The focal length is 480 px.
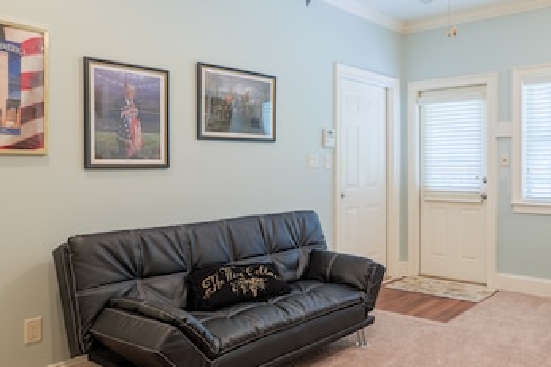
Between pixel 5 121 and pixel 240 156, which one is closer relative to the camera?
pixel 5 121

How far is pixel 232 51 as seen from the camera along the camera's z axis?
3.61m

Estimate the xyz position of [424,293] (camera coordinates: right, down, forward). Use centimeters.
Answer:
(144, 105, 449)

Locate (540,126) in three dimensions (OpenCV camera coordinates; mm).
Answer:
(2483, -536, 4189)

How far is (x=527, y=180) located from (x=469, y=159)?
0.64m

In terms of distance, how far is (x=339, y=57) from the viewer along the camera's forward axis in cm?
443

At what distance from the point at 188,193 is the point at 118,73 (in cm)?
88

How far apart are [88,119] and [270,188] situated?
1476mm

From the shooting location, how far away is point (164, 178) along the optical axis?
128 inches

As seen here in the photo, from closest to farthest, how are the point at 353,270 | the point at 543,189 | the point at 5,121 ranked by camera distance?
the point at 5,121, the point at 353,270, the point at 543,189

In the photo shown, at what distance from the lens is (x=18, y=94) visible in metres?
2.65

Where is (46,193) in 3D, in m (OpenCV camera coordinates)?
(-1.19, 0.05, 2.78)

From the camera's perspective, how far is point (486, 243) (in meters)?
4.59

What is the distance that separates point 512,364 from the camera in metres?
2.81

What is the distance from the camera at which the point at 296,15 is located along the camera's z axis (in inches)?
159

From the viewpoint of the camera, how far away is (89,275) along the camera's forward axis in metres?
2.61

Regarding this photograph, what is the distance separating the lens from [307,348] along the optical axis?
277cm

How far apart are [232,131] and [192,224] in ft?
2.72

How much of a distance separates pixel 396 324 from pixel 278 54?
2327mm

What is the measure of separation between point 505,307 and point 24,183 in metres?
3.62

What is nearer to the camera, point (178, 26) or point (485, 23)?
point (178, 26)

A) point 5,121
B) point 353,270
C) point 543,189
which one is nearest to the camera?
point 5,121

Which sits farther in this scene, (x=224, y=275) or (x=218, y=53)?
(x=218, y=53)
